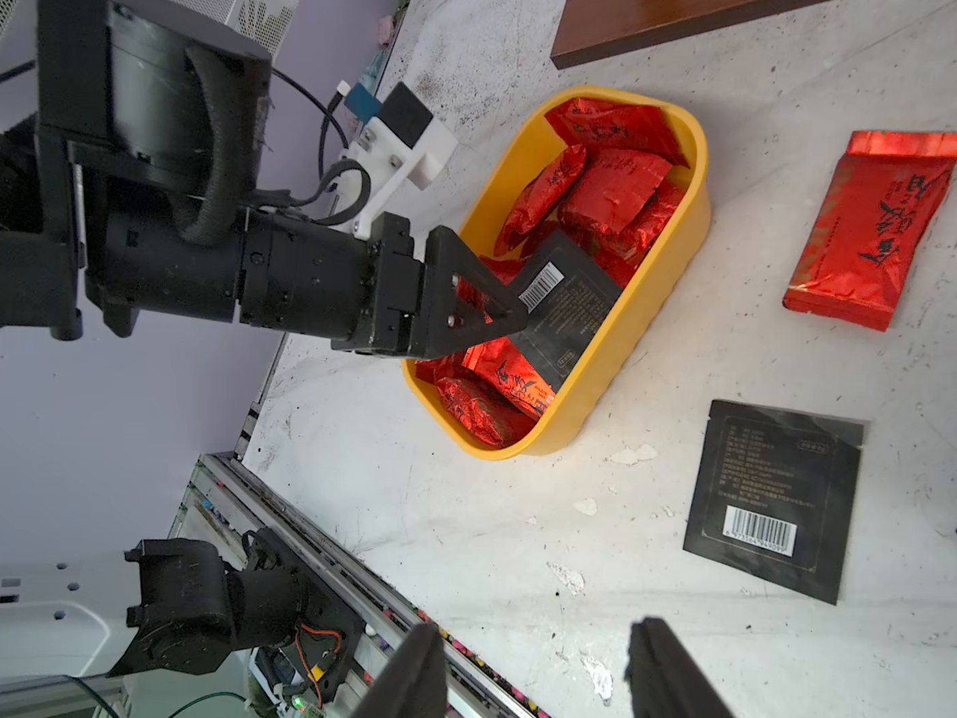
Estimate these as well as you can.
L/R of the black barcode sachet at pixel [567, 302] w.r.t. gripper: right
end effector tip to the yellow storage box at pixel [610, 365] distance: 22.8 cm
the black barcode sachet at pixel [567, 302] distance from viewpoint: 32.2 cm
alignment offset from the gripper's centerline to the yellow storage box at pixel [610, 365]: right by 5.0 cm and down by 4.1 cm
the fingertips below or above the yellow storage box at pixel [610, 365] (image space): below
